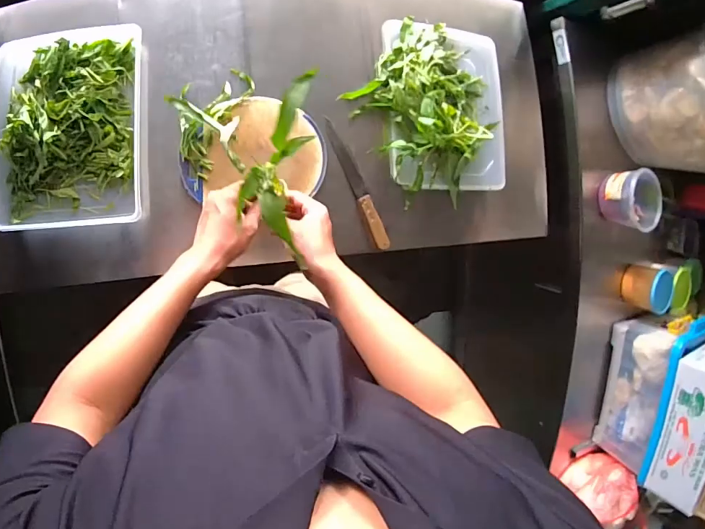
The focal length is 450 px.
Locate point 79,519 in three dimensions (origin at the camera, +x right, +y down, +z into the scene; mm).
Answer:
(-137, 135, 170)

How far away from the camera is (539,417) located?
119.4cm

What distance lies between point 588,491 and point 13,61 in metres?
1.750

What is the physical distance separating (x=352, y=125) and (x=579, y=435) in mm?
1071

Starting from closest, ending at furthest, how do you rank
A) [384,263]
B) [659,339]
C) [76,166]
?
[76,166], [659,339], [384,263]

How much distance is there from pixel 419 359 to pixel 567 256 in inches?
29.73

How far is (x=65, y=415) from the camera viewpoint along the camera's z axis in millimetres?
334

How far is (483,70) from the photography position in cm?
89.4

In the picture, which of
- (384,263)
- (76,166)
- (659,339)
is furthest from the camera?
(384,263)

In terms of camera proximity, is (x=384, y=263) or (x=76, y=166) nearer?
(x=76, y=166)

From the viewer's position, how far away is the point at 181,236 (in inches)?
30.42

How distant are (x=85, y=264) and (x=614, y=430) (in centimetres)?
140.9

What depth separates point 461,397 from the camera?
0.479 m

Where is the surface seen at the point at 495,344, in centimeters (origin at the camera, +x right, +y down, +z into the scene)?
(49.1, 26.7, 144.3)

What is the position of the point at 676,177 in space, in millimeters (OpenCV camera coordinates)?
(946, -250, 1005)

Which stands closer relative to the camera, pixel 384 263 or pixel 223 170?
pixel 223 170

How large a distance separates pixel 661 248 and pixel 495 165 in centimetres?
68.0

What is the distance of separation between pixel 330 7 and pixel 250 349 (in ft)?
2.296

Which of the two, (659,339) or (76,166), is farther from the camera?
(659,339)

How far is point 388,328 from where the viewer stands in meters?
0.524

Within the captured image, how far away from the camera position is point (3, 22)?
56.5cm

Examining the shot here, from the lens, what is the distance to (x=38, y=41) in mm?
585

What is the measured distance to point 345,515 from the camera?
0.714 ft
